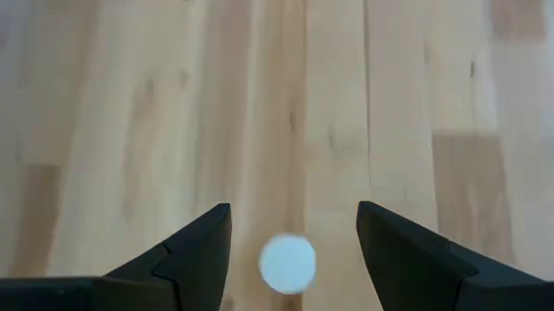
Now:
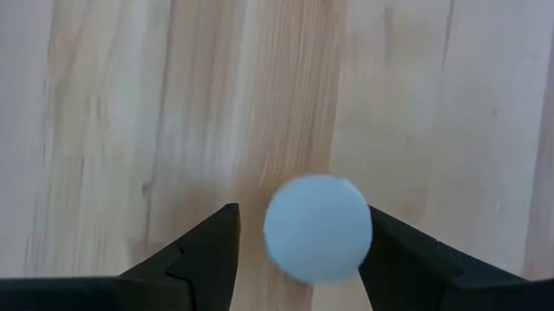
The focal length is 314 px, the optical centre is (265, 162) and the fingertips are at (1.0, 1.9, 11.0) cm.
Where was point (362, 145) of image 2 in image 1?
[323, 218]
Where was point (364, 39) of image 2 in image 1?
[317, 148]
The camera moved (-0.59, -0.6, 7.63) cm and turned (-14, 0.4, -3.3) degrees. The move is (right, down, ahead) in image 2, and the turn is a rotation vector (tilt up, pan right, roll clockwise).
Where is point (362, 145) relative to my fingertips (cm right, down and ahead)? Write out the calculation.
Same point in image 1: (323, 218)
Lens distortion: small
Without the rotation = (323, 218) rotated by (14, -0.4, 3.3) degrees = (319, 144)
Parallax in x = 319 - 362 = -43 px
Pixels from centre = 319 - 265 = 54 px
Depth = (focal length × move right - pixels from centre × move ahead) / parallax = (314 × (-0.59) - 54 × 7.63) / (-43) = (-185.26 - 412.02) / (-43) = -597.28 / (-43) = 13.9 cm
Right of the camera = (x - centre x) × depth / focal length = (362 - 265) × 13.9 / 314 = 4.3 cm
Down from the camera = (y - centre y) × depth / focal length = (145 - 162) × 13.9 / 314 = -0.8 cm
Offset = (right, down, depth) - fingertips = (4.3, -0.8, 13.9) - (1.0, 1.9, 11.0) = (3.3, -2.7, 2.9) cm
If I closed now, would that point be between the fingertips? no
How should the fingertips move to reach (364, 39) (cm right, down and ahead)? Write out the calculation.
Same point in image 1: (317, 148)
Lens distortion: small
Without the rotation = (317, 148) rotated by (14, -0.4, 3.3) degrees = (320, 72)
Parallax in x = 320 - 364 = -44 px
Pixels from centre = 320 - 265 = 55 px
Depth = (focal length × move right - pixels from centre × move ahead) / parallax = (314 × (-0.59) - 55 × 7.63) / (-44) = (-185.26 - 419.65) / (-44) = -604.91 / (-44) = 13.7 cm
Right of the camera = (x - centre x) × depth / focal length = (364 - 265) × 13.7 / 314 = 4.3 cm
Down from the camera = (y - centre y) × depth / focal length = (39 - 162) × 13.7 / 314 = -5.4 cm
Offset = (right, down, depth) - fingertips = (4.3, -5.4, 13.7) - (1.0, 1.9, 11.0) = (3.3, -7.3, 2.7) cm
If I closed now, would that point be between the fingertips? no
